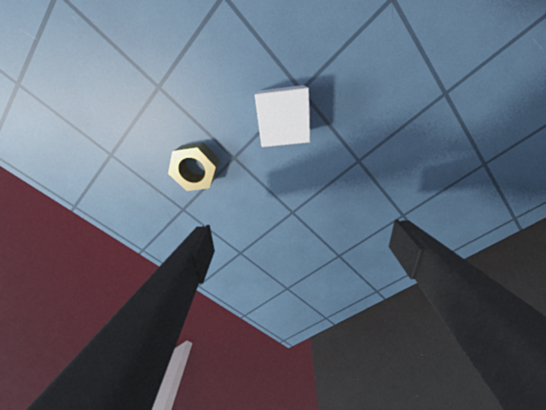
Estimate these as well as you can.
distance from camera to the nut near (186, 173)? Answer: Approximately 151 millimeters.
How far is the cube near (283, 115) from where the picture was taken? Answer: Approximately 115 millimeters.
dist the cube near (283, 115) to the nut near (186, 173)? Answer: Approximately 75 millimeters.
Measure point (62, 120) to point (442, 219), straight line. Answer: Approximately 261 millimeters.
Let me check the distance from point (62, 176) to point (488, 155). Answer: Approximately 280 millimeters.
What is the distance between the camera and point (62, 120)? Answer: Approximately 143 millimeters.
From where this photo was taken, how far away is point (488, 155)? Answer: Approximately 147 millimeters.
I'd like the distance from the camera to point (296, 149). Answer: Approximately 148 millimeters.
